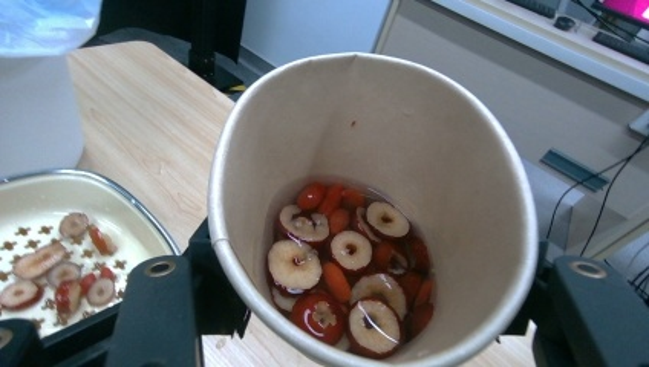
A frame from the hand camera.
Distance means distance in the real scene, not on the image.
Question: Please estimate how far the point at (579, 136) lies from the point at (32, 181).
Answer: 142.4 cm

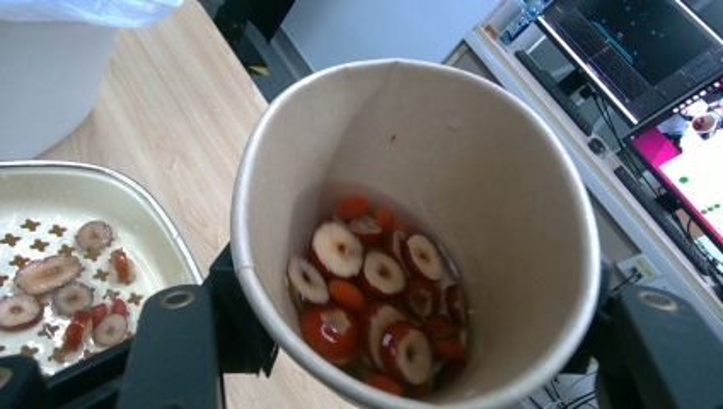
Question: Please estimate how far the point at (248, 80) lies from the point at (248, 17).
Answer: 120.0 cm

